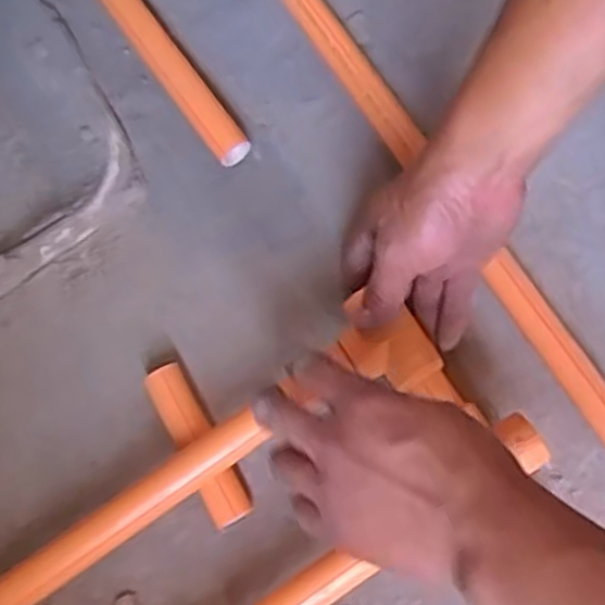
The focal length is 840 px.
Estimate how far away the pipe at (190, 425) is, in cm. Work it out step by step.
Endpoints: (158, 364), (239, 520)
Physical span ≈ 11.4 cm
Span in pixels = √((239 - 158)² + (520 - 364)²) = 176 px
Depth = focal length · physical span / span in pixels = 840 · 11.4 / 176 = 54.4 cm
